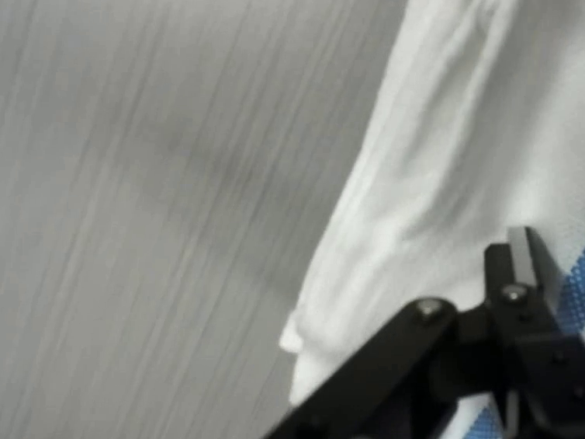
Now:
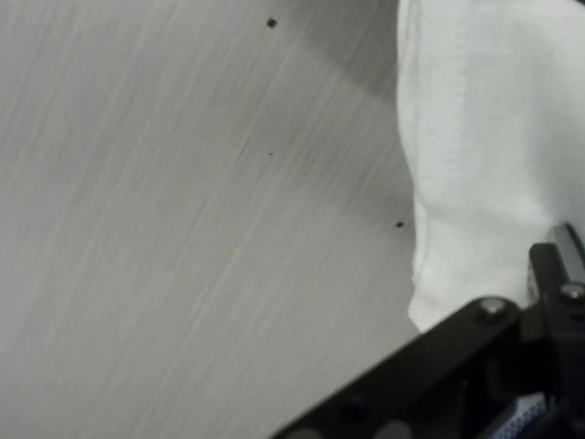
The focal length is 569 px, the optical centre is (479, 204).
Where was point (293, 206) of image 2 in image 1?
hidden
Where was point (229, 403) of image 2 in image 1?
out of view
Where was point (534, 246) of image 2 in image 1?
moved
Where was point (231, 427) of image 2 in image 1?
out of view
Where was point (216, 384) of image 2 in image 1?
out of view
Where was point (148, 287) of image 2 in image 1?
out of view
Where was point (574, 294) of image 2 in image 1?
on the gripper
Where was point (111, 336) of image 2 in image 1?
out of view
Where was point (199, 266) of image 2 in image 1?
out of view
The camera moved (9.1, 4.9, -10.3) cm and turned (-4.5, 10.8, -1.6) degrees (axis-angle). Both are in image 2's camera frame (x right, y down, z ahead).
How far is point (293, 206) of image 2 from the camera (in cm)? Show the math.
In image 1: hidden, so can't triangulate
Estimated depth: about 30.1 cm
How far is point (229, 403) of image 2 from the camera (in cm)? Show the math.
In image 1: out of view, so can't triangulate
Estimated depth: about 34.2 cm
